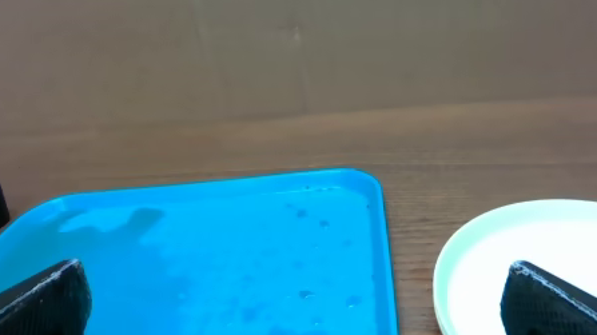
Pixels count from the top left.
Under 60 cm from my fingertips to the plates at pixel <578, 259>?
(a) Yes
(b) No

a

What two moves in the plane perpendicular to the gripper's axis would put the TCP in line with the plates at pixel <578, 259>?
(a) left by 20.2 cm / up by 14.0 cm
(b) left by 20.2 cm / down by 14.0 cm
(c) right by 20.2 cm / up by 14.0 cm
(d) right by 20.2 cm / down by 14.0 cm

d

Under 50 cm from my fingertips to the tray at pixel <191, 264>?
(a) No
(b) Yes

b

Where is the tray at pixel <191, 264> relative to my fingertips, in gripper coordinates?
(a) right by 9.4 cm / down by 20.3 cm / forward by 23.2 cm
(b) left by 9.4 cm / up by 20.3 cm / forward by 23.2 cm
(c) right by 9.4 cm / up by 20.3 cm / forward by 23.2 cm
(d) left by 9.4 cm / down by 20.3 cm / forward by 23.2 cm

d

